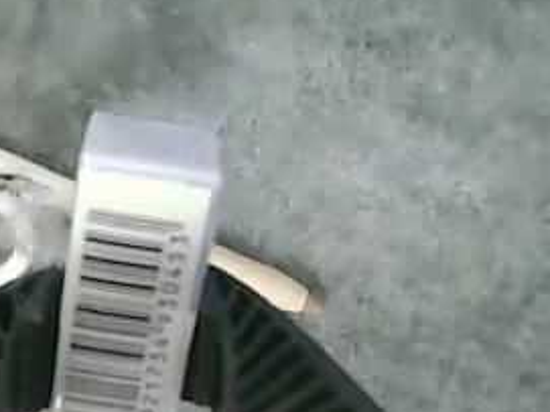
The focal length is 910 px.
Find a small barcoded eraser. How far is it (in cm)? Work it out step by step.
Location: (145, 197)
Opposite edges: (57, 341), (186, 357)
Apparent size = sqrt((186 - 57)^2 + (357 - 341)^2) = 130 px
Physical size: about 1.7 cm
Distance = focal length * physical size / apparent size = 910 * 1.7 / 130 = 11.9 cm
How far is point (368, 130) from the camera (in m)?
0.272
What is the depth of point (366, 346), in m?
0.276
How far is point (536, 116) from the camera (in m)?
0.268
